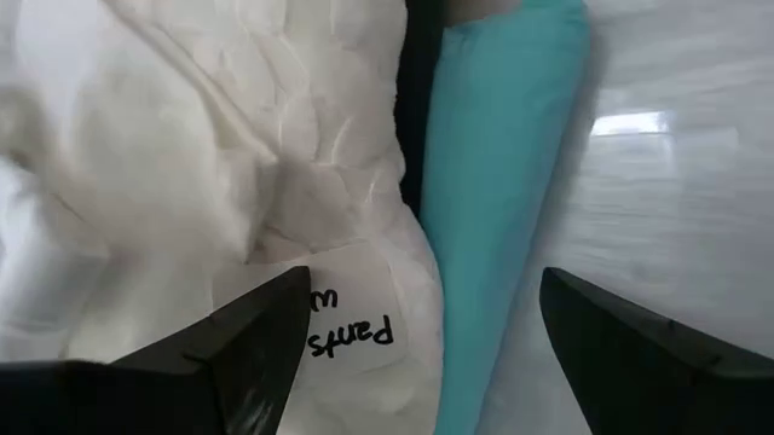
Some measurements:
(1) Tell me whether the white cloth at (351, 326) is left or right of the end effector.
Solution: Left.
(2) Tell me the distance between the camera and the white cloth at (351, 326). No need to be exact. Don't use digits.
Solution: One hundred five millimetres.
